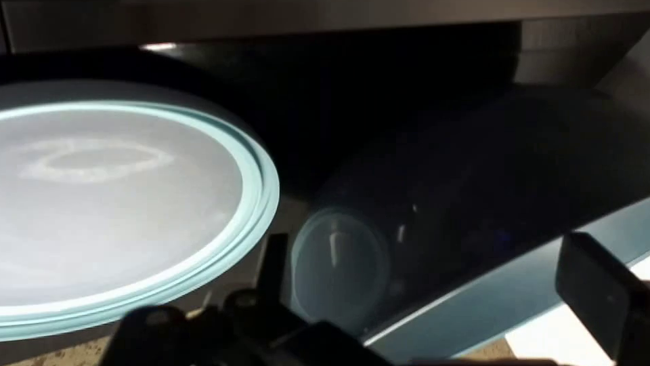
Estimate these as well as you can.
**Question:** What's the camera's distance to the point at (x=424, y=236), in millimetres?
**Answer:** 213 millimetres

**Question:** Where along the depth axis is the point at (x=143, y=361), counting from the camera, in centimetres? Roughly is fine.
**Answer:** 9 centimetres

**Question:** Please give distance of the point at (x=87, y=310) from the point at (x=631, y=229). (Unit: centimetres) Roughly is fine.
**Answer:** 38 centimetres

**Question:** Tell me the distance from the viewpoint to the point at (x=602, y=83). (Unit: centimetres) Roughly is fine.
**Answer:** 41 centimetres

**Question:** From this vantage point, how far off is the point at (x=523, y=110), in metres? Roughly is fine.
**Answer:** 0.24 metres

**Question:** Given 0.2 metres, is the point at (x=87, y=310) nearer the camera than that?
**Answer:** no

